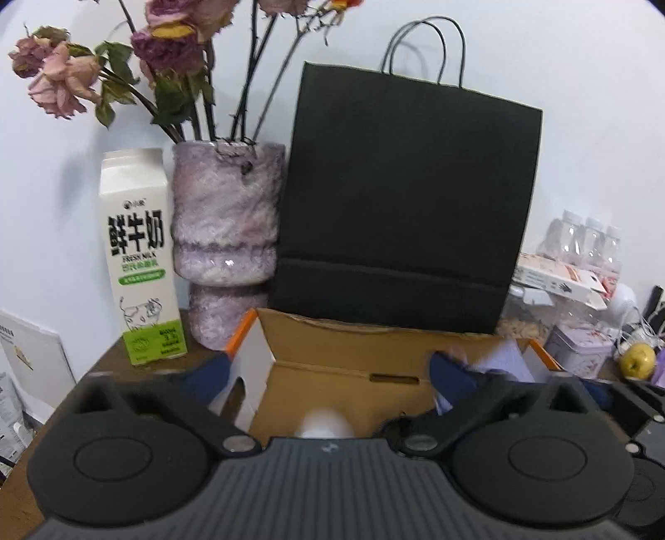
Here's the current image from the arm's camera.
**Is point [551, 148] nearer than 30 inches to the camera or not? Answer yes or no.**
Yes

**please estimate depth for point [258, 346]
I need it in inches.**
12.0

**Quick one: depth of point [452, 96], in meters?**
0.246

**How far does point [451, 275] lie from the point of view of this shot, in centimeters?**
30.6

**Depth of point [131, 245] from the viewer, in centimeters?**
25.7

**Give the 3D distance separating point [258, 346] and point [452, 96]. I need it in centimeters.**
31.7

